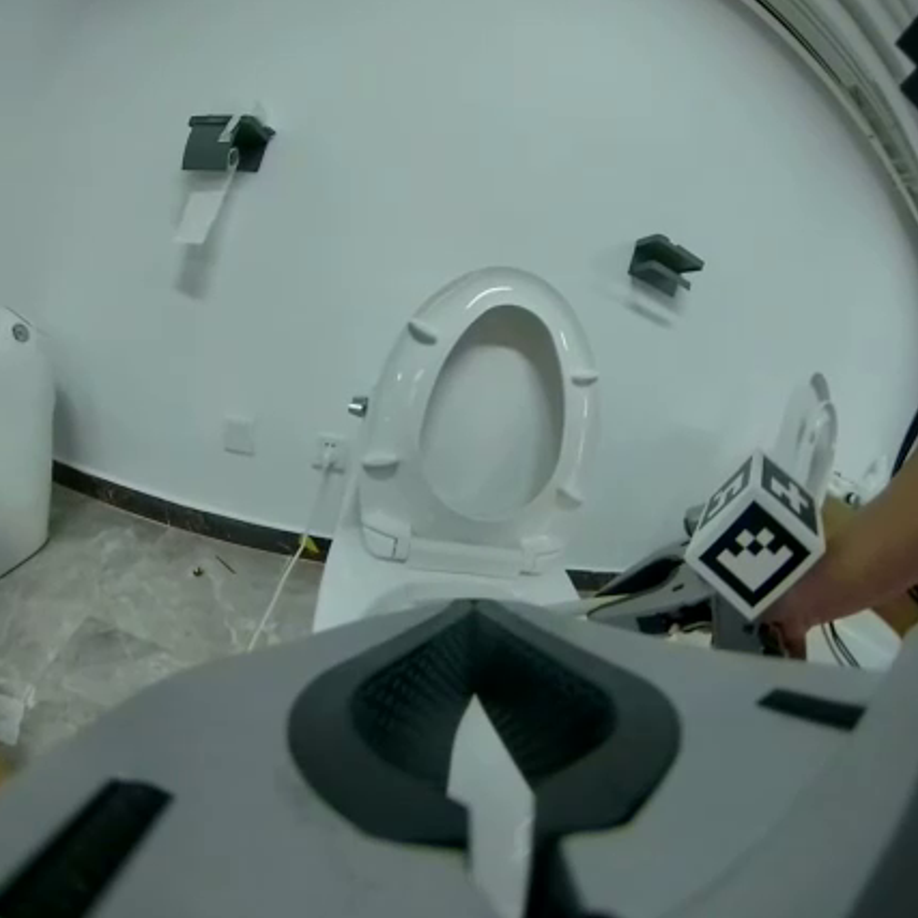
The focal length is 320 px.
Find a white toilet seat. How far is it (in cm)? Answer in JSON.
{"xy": [409, 525], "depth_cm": 45.7}
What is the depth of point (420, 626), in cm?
8.8
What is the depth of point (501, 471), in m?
0.517
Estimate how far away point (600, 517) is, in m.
1.011
